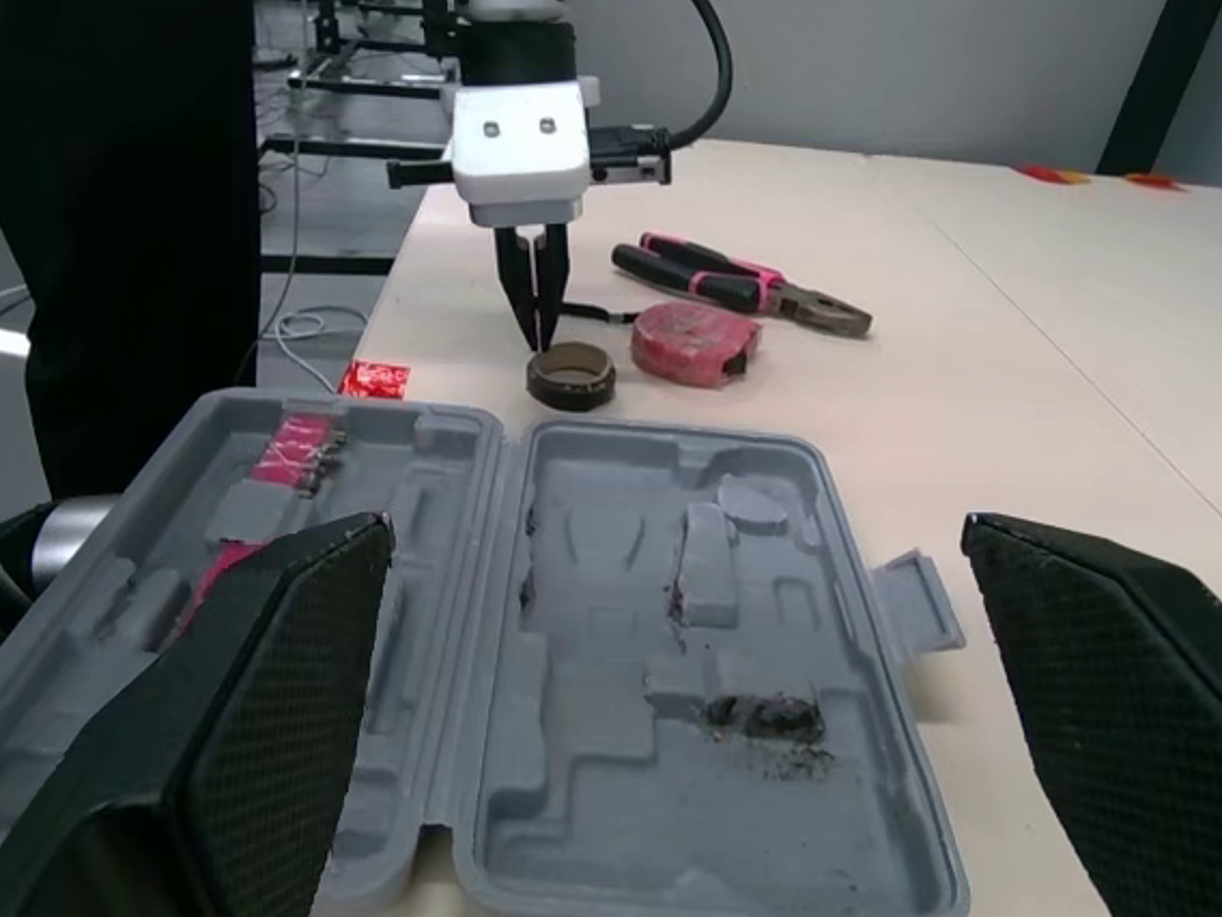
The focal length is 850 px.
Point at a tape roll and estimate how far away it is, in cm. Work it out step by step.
Location: (571, 377)
Opposite edges: (528, 377), (616, 377)
Size in pixels = 616 − 528 = 88 px
True size ≈ 4.0 cm
Distance = focal length × true size / size in pixels = 850 × 4.0 / 88 = 38.6 cm
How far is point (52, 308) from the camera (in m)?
0.820
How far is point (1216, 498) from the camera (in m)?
0.352
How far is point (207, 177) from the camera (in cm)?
83.6
